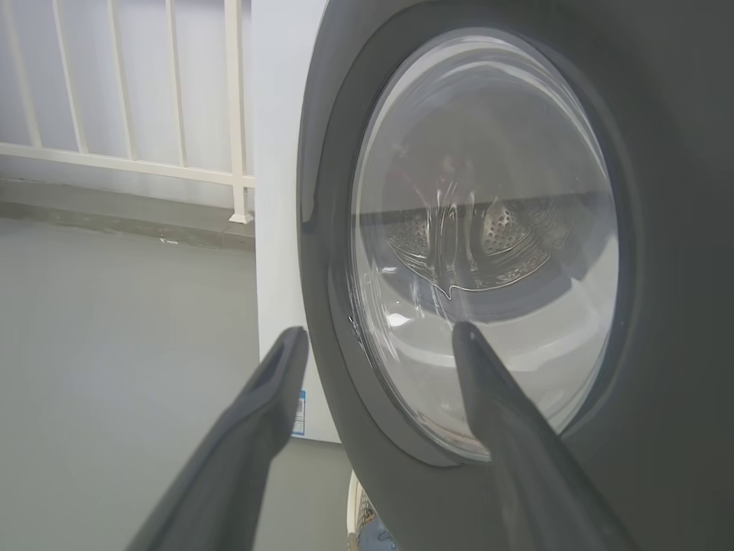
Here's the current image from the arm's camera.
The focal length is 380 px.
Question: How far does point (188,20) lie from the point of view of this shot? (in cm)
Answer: 102.6 cm.

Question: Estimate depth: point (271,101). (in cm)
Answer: 39.2 cm.

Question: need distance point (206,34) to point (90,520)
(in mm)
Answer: 1134 mm.

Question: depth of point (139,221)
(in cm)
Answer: 123.9 cm.

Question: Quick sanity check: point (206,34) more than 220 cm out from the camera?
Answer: No.

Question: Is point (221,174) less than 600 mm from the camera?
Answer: No.

